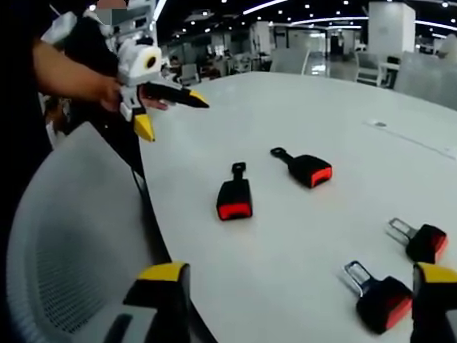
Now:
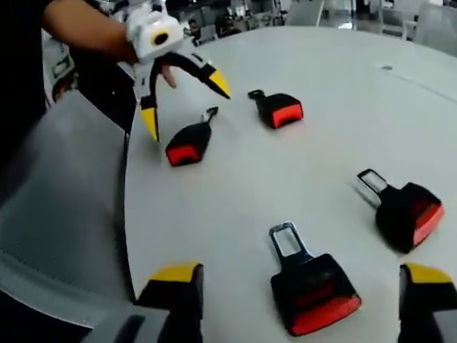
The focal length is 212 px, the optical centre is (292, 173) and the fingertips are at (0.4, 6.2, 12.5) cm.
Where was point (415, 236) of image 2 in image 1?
[435, 259]
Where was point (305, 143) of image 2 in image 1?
[337, 200]
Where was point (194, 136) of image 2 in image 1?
[239, 193]
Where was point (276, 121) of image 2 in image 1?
[313, 182]
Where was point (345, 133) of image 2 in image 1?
[366, 190]
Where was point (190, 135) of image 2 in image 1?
[235, 192]
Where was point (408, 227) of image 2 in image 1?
[431, 254]
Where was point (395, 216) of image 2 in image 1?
[422, 247]
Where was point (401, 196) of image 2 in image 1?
[421, 234]
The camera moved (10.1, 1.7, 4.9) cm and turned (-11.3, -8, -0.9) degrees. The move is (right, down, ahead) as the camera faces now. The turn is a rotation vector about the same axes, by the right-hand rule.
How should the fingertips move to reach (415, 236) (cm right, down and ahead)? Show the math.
Same point in image 1: (435, 259)
Lens distortion: too large to triangulate
Depth ≈ 13.1 cm
Right of the camera ≈ 9.0 cm
Down from the camera ≈ 4.6 cm
Offset = (right, down, depth) - fingertips = (9.0, 4.6, 13.1) - (0.4, 6.2, 12.5) = (8.6, -1.6, 0.6) cm
Between the fingers? no
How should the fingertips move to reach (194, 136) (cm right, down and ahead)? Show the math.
Same point in image 1: (239, 193)
Lens distortion: too large to triangulate
Depth ≈ 25.6 cm
Right of the camera ≈ -12.9 cm
Down from the camera ≈ -5.0 cm
Offset = (right, down, depth) - fingertips = (-12.9, -5.0, 25.6) - (0.4, 6.2, 12.5) = (-13.3, -11.2, 13.1) cm
Between the fingers? no
